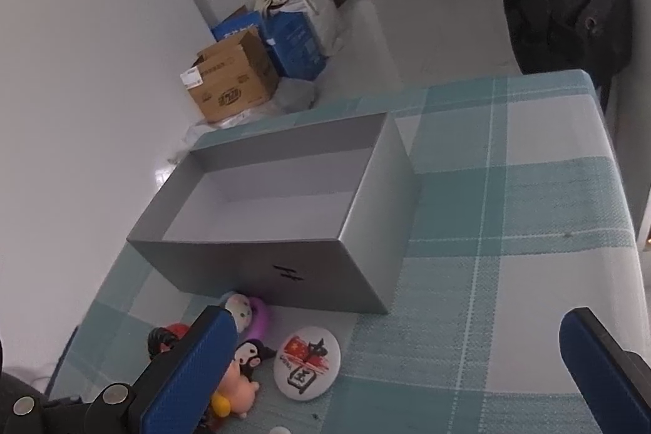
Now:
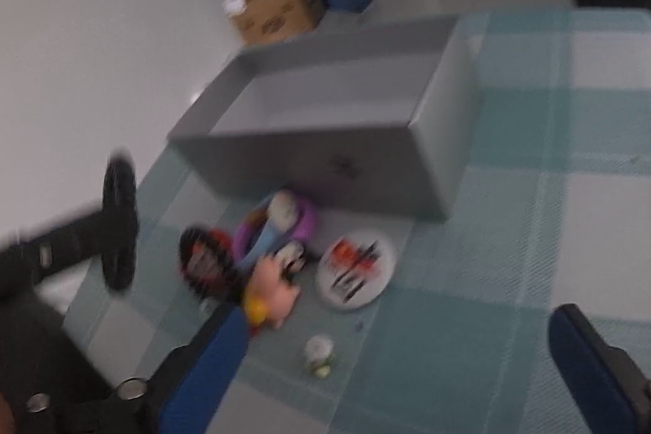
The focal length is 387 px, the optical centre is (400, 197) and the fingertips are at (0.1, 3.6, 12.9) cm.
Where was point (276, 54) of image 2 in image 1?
[225, 150]
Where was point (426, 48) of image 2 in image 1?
[359, 145]
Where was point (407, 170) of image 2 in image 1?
[343, 275]
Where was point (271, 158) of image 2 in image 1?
[222, 262]
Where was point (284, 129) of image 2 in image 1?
[229, 240]
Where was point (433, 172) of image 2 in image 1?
[367, 275]
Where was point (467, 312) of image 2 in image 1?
[411, 399]
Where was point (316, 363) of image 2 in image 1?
out of view
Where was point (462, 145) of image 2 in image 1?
[399, 238]
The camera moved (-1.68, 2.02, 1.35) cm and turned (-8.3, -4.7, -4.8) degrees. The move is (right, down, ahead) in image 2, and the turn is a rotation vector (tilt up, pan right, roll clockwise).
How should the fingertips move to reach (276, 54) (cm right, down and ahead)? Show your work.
Match in image 1: (225, 150)
Lens distortion: too large to triangulate
Depth ≈ 26.1 cm
Right of the camera ≈ -9.2 cm
Down from the camera ≈ -10.5 cm
Offset = (right, down, depth) - fingertips = (-9.2, -10.5, 26.1) - (0.1, 3.6, 12.9) = (-9.3, -14.1, 13.2) cm
If I closed now, would that point be between the fingertips? no
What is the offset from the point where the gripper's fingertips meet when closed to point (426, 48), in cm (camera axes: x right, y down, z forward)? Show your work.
Match in image 1: (359, 145)
Lens distortion: too large to triangulate
Depth ≈ 22.1 cm
Right of the camera ≈ 1.6 cm
Down from the camera ≈ -9.0 cm
Offset = (right, down, depth) - fingertips = (1.6, -9.0, 22.1) - (0.1, 3.6, 12.9) = (1.5, -12.6, 9.2) cm
If I closed now, would that point be between the fingertips? no
